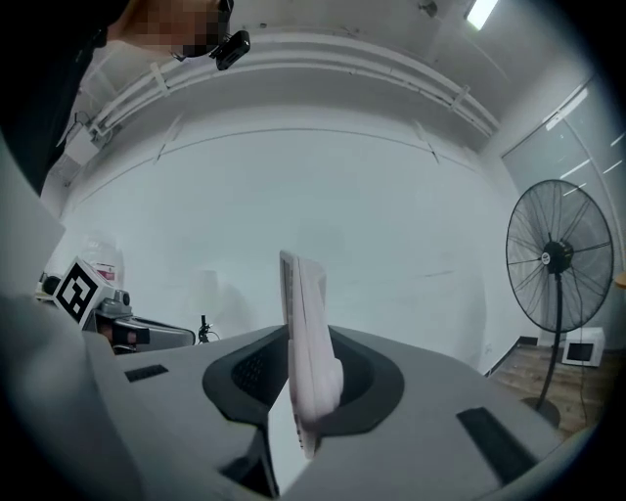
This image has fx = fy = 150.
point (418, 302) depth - 684 mm.
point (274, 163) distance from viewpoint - 815 mm.
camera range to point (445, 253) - 761 mm.
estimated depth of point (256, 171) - 795 mm.
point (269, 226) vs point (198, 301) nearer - Point (198, 301).
